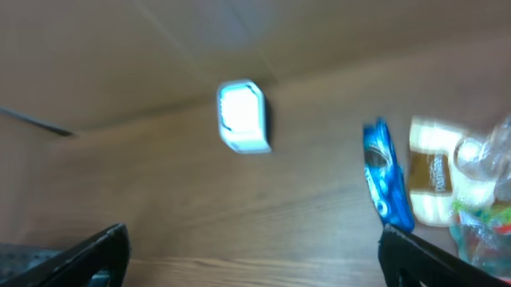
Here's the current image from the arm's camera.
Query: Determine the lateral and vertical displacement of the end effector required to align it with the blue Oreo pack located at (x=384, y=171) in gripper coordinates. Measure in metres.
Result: right: 0.214, down: 0.149
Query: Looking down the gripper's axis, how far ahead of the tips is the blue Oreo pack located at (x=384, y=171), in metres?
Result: 0.295
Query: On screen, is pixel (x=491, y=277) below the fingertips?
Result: yes
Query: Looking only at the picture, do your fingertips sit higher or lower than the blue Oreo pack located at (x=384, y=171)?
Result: lower
